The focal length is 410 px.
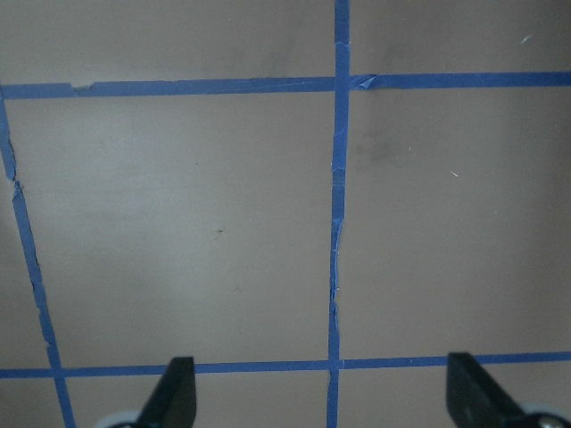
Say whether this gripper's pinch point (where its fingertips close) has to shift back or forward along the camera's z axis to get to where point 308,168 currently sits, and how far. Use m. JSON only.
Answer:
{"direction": "forward", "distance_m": 0.150}

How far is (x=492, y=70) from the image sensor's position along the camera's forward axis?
29.1 centimetres

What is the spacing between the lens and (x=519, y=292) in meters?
0.35

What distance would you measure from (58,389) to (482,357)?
38.0cm

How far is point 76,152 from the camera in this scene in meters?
0.30

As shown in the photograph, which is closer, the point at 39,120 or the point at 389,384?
the point at 39,120

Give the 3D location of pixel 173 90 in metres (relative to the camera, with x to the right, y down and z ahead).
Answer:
(-0.079, -0.088, 0.290)

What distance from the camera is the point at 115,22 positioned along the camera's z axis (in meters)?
0.28

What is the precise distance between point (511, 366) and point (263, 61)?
33.9cm

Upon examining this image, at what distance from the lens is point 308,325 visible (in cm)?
35.4

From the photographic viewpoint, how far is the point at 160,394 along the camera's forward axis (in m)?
0.12

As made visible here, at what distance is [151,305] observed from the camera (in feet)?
1.13

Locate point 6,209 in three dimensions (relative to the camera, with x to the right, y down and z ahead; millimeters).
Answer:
(-213, -5, 313)

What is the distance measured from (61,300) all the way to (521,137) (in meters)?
0.38

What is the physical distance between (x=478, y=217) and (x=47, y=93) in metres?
0.33

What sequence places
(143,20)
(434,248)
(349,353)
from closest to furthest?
1. (143,20)
2. (434,248)
3. (349,353)

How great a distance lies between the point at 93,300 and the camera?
0.34 meters

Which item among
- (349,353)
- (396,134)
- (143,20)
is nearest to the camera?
(143,20)

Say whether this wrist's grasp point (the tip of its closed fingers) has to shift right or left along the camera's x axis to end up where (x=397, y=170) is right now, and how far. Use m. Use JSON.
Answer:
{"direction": "right", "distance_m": 0.071}

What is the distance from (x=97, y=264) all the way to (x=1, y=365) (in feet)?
0.45

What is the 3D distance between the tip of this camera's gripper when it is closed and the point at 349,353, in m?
0.22

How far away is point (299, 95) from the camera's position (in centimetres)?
29.3

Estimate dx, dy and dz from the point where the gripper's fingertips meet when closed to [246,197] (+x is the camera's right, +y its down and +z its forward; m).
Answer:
(-0.043, -0.071, 0.156)

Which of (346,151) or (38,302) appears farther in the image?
(38,302)

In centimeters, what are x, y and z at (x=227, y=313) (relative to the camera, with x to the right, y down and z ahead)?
(-4.9, 8.3, 34.8)

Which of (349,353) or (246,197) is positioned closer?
(246,197)

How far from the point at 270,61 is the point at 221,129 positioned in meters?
0.06
